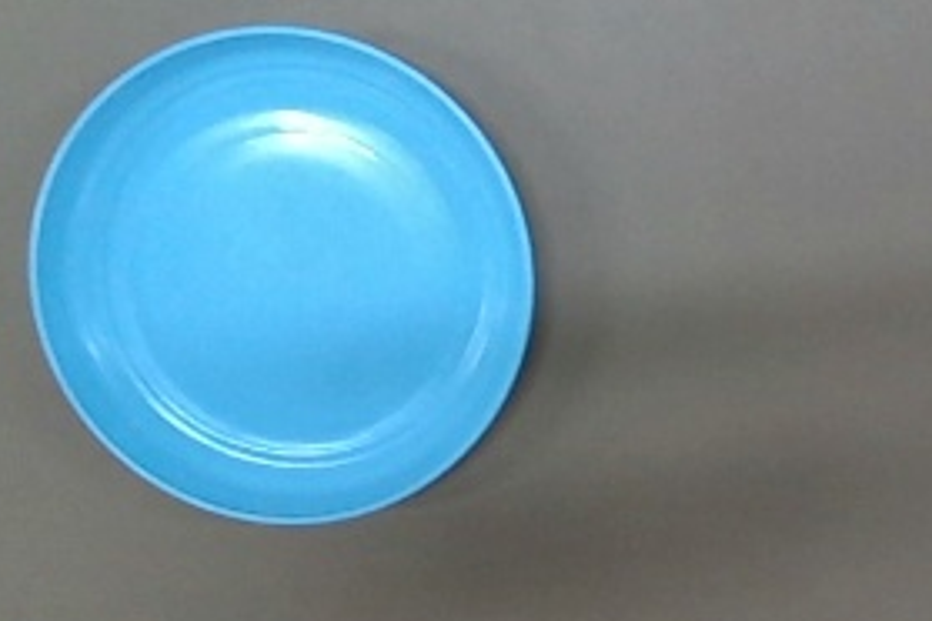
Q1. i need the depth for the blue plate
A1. Approximately 52.3 centimetres

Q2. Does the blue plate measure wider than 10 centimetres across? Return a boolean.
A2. True

